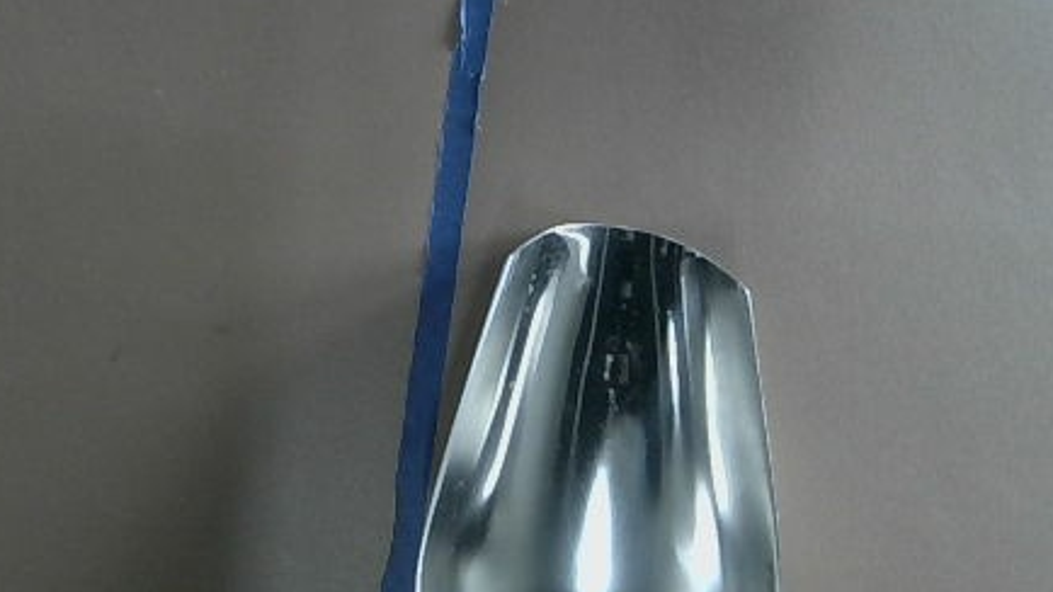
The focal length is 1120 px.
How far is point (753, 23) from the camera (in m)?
0.34
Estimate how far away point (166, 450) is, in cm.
33.4
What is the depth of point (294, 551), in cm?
33.6
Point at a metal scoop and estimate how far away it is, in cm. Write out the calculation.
Pixel: (600, 493)
Edge pixels: (438, 478), (778, 560)
Size in pixels = √((778 - 438)² + (560 - 478)²) = 350 px
Actual size ≈ 9.8 cm
Distance = focal length × actual size / size in pixels = 1120 × 9.8 / 350 = 31.4 cm
